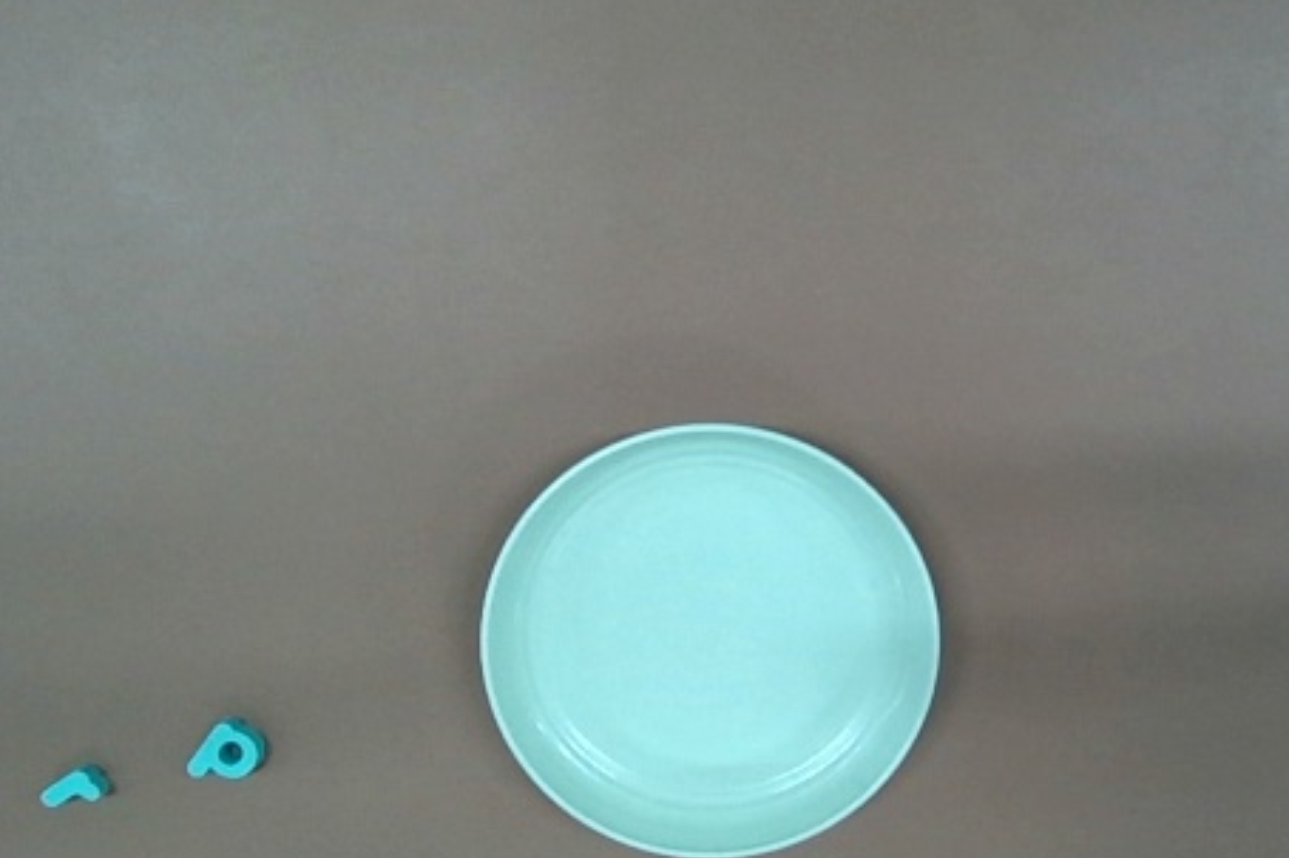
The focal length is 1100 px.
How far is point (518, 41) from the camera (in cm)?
44.7
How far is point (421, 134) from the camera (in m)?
0.453
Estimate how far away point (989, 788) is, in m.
0.528
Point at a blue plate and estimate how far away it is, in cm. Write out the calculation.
Location: (708, 640)
Endpoints: (481, 642), (938, 642)
Span in pixels = 938 - 481 = 457 px
Physical span ~ 20.2 cm
Depth = focal length * physical span / span in pixels = 1100 * 20.2 / 457 = 48.6 cm
